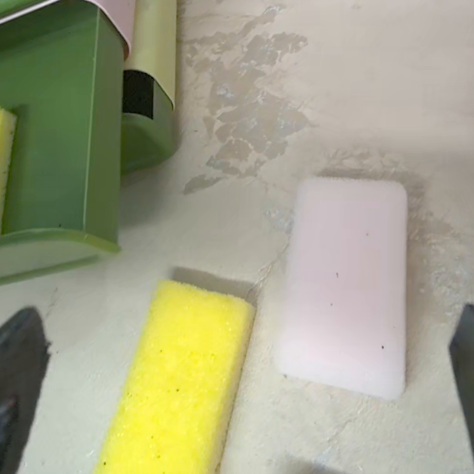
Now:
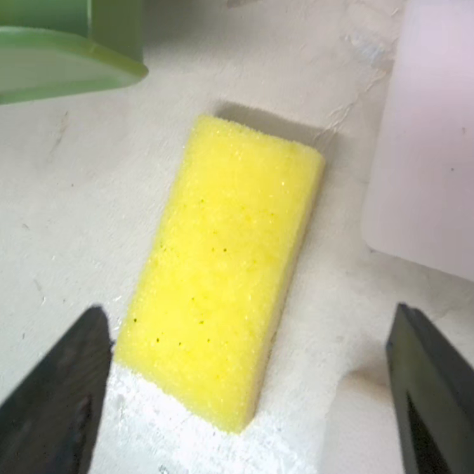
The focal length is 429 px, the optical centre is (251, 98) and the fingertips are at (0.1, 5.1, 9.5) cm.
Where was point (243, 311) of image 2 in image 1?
[191, 442]
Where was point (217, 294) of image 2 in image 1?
[171, 429]
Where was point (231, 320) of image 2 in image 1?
[182, 451]
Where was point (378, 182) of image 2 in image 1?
[287, 320]
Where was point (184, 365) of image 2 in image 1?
out of view
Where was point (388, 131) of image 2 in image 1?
[290, 280]
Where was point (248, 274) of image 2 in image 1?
[194, 408]
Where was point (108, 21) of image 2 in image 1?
[96, 218]
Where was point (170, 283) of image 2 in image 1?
[134, 426]
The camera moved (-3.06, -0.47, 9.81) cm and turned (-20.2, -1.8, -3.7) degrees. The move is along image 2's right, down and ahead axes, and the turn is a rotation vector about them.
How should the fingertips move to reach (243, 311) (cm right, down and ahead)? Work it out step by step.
In image 1: (191, 442)
Lens distortion: small, but non-square pixels can throw off triangulation
Estimated depth ≈ 19.0 cm
Right of the camera ≈ -0.4 cm
Down from the camera ≈ 8.8 cm
From the fingertips = (right, down, depth) - fingertips = (-0.4, 8.8, 19.0) - (0.1, 5.1, 9.5) = (-0.5, 3.7, 9.5) cm
If I closed now, would that point be between the fingertips? no
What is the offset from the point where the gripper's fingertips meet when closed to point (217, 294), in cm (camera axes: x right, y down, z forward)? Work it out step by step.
In image 1: (171, 429)
Lens distortion: small, but non-square pixels can throw off triangulation
Estimated depth ≈ 19.6 cm
Right of the camera ≈ -1.5 cm
Down from the camera ≈ 8.3 cm
From the fingertips = (right, down, depth) - fingertips = (-1.5, 8.3, 19.6) - (0.1, 5.1, 9.5) = (-1.6, 3.2, 10.1) cm
If I closed now, would that point be between the fingertips? no
